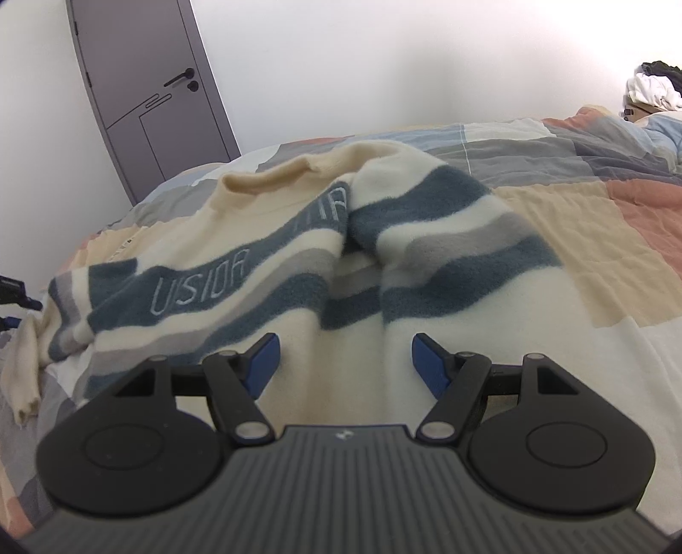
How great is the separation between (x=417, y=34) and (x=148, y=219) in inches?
39.47

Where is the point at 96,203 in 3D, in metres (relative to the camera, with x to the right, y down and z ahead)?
(-1.495, -0.375, 1.428)

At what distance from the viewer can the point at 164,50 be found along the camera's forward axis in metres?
1.03

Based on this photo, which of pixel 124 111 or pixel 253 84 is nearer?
pixel 253 84

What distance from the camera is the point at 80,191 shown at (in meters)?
1.31

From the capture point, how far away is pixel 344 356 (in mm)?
207

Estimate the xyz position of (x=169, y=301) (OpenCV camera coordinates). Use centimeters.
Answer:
(-18.8, 3.6, 29.6)

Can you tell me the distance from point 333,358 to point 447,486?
0.550 ft

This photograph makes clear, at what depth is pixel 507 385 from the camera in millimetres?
82

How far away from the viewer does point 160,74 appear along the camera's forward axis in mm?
1120

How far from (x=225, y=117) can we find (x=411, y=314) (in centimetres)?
138.1

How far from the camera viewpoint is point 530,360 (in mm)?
85

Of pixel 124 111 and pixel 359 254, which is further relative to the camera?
pixel 124 111

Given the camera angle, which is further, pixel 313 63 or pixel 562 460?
pixel 313 63

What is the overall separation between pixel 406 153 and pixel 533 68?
91.1cm

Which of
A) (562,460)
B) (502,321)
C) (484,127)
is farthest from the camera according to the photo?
(484,127)

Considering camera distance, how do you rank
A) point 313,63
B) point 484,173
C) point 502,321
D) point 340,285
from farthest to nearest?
point 313,63 → point 484,173 → point 340,285 → point 502,321

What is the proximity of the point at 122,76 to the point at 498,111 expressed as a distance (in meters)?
1.81

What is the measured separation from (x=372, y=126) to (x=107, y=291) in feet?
3.46

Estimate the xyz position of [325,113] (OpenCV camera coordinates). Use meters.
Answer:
(-0.090, -0.597, 1.134)

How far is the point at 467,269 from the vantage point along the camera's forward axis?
18.3cm

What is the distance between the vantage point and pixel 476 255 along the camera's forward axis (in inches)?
7.45

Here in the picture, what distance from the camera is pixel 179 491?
37 millimetres
